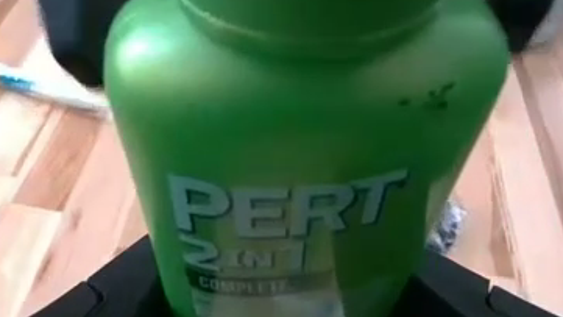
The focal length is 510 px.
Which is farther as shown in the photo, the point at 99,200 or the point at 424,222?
the point at 99,200

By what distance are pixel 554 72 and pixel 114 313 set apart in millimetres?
534

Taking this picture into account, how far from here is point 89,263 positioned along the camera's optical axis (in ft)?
1.028

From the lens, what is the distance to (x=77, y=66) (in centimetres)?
6.0

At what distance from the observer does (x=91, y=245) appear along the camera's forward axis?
32.1cm

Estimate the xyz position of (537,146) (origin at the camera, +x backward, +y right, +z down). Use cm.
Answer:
(-43.9, 20.8, -1.0)

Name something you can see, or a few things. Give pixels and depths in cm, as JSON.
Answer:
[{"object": "green bottle", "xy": [309, 113], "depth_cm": 4.8}]

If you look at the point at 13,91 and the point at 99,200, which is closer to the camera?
the point at 99,200

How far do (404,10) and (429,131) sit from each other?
0.042 ft

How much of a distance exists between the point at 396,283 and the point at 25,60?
1.444ft

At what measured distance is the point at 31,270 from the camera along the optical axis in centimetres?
30.3

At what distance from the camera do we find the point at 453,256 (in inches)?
14.06

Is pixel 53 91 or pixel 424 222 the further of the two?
pixel 53 91

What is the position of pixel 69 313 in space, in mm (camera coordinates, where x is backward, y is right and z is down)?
(-63, -28, 20)

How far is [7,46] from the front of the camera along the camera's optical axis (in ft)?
1.427

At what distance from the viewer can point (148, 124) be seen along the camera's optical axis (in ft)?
0.165

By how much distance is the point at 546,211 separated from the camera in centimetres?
39.5

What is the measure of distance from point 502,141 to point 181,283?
41.7cm
